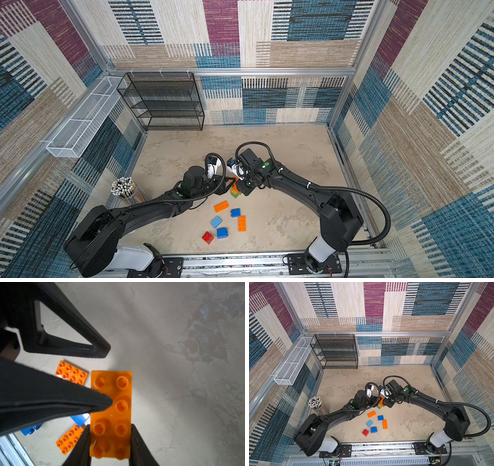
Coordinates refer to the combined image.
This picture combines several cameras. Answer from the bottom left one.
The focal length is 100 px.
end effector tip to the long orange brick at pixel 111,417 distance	2.1 cm
